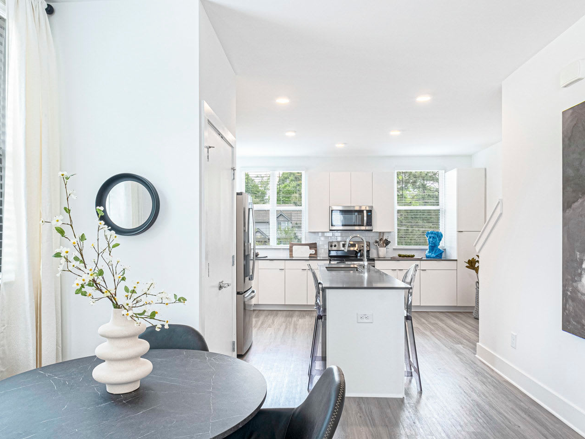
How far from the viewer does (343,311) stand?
3199 millimetres

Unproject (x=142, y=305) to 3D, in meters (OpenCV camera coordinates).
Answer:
(-0.52, 0.30, 1.44)

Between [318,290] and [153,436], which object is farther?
[318,290]

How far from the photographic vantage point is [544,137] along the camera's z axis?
9.67ft

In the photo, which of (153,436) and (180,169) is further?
(180,169)

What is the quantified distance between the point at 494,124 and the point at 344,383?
479 cm

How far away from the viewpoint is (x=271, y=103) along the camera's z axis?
14.4 ft

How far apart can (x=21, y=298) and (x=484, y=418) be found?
116 inches

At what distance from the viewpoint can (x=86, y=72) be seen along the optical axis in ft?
8.41

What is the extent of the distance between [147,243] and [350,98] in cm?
264

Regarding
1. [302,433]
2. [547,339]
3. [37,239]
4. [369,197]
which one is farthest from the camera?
[369,197]

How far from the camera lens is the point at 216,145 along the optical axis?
2.94m

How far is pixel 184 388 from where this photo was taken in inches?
57.7

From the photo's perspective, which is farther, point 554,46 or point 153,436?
point 554,46

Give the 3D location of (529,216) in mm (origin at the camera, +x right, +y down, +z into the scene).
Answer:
(1876, -24, 3110)

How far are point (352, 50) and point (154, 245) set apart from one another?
2037mm

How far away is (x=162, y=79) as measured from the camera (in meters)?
2.51

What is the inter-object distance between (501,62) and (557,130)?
2.68ft

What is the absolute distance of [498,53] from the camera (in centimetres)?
311

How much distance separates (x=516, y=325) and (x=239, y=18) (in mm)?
3167

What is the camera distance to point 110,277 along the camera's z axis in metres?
2.50

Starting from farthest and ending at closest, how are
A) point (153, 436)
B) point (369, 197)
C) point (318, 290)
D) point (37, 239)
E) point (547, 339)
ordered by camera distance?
point (369, 197), point (318, 290), point (547, 339), point (37, 239), point (153, 436)

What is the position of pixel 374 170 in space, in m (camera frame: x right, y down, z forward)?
(1.48, -0.87, 7.22)
